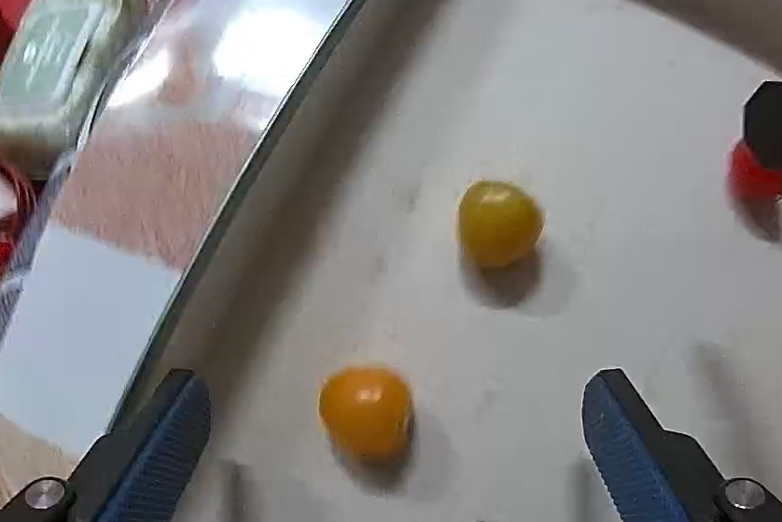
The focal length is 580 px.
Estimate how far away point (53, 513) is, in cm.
6.6
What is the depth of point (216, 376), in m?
0.142
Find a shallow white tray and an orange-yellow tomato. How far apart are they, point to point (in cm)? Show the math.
Shallow white tray: at (579, 23), depth: about 18.9 cm
Orange-yellow tomato: at (365, 411), depth: about 12.3 cm
Offset across the image: about 13.3 cm
Depth offset = 18.9 - 12.3 = 6.6 cm
Total distance = sqrt(offset across the image^2 + depth offset^2) = sqrt(13.3^2 + 6.6^2) = 14.8 cm
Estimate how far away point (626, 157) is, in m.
0.169
